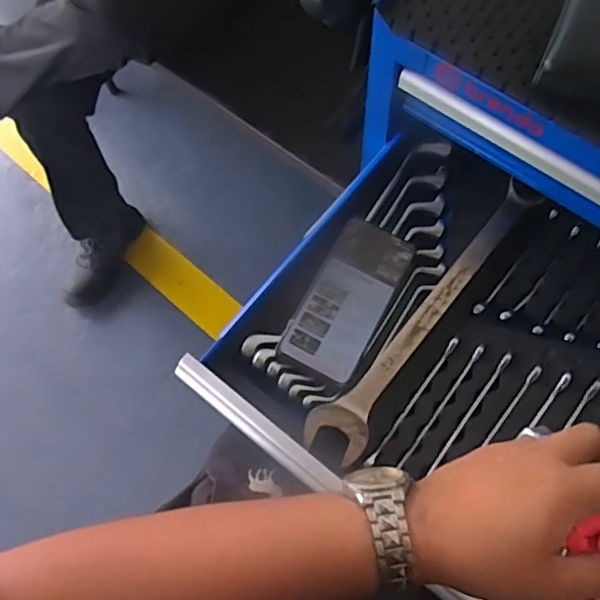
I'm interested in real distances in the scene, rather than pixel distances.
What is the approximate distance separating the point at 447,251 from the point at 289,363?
0.647 feet

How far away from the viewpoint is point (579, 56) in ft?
1.423

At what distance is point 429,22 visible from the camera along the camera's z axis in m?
0.481

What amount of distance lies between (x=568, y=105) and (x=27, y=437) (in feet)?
4.355

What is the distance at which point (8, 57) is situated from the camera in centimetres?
93.4

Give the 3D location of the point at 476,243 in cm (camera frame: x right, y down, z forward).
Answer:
(17.5, -5.6, 57.5)

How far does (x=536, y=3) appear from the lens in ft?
1.558

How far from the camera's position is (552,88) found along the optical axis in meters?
0.447

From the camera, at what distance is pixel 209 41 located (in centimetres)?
113.9

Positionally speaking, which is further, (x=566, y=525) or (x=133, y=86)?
(x=133, y=86)

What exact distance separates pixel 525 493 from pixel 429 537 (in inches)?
2.25

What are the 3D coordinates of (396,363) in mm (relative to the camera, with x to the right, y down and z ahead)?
(89, 59, 535)

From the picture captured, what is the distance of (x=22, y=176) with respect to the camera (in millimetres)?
1579

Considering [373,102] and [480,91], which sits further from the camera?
[373,102]

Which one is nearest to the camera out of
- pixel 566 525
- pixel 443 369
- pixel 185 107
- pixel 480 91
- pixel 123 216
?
pixel 566 525

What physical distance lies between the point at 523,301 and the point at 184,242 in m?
1.125

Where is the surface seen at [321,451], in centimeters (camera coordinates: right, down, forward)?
(1.9, 13.4, 51.5)

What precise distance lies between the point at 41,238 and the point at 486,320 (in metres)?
1.283

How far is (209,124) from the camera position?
161.1cm

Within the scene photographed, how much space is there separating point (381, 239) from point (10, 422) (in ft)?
3.812

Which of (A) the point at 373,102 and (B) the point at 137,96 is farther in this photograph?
(B) the point at 137,96

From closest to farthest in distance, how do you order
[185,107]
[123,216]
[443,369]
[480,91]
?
[480,91]
[443,369]
[123,216]
[185,107]

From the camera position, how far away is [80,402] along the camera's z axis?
4.510 ft
